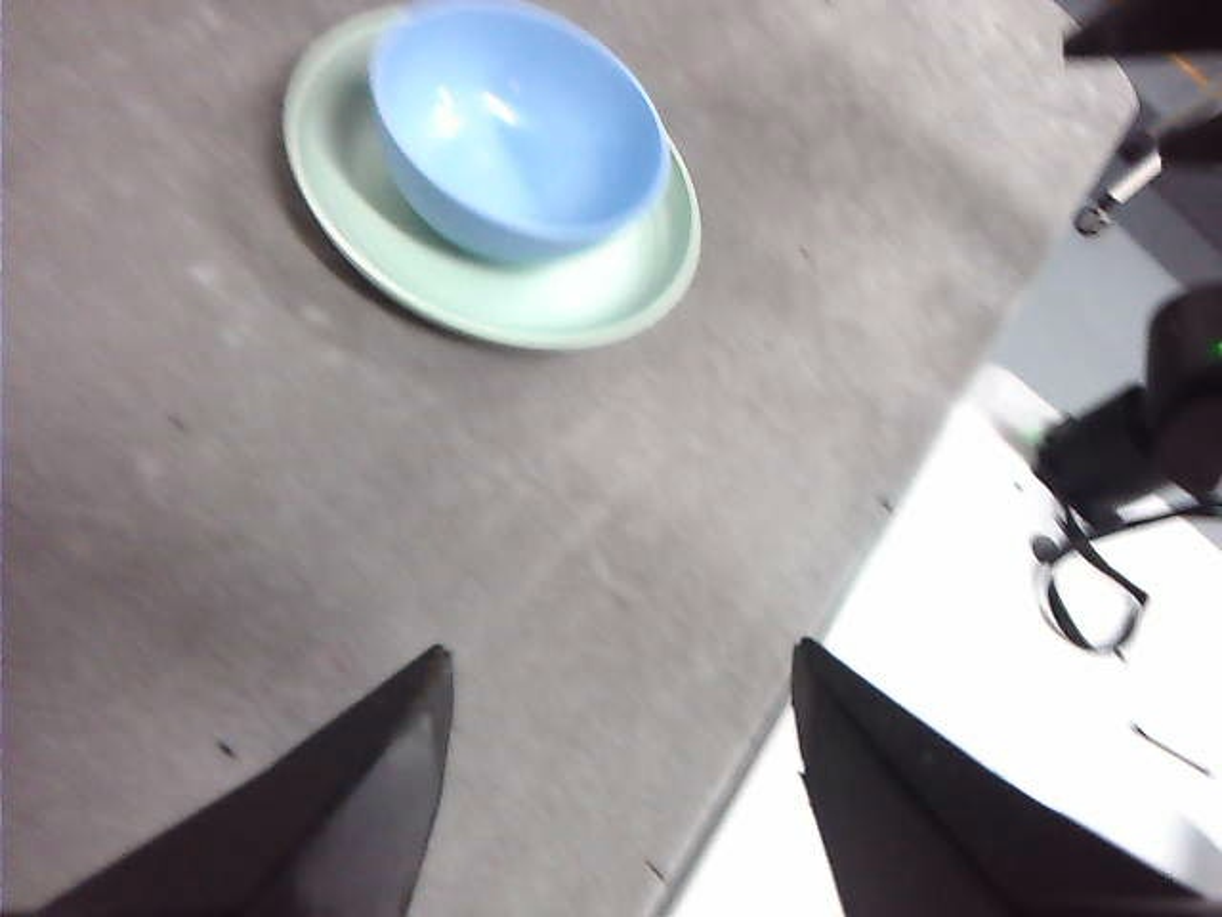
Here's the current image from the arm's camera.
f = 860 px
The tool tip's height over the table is 0.21 metres.
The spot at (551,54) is 0.04 metres above the table.
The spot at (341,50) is 0.02 metres above the table.
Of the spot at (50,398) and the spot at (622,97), the spot at (50,398) is lower.
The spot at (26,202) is 0.00 metres above the table.
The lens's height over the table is 0.32 metres.
